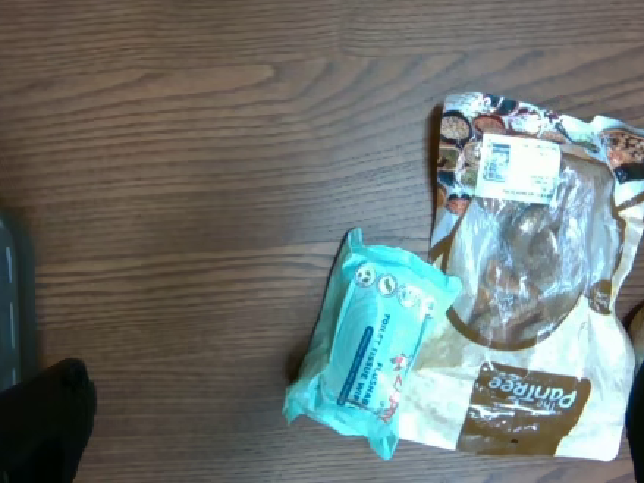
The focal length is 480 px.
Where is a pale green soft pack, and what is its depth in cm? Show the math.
Position in the image: (392, 294)
Edges: (334, 429), (408, 251)
Size in the image = sqrt((408 - 334)^2 + (429 - 251)^2) = 193 px
Real size ≈ 11.8 cm
Depth = focal length * real size / size in the image = 480 * 11.8 / 193 = 29.3 cm
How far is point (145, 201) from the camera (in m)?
0.315
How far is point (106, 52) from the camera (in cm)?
31.8
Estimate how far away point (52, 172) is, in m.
0.313
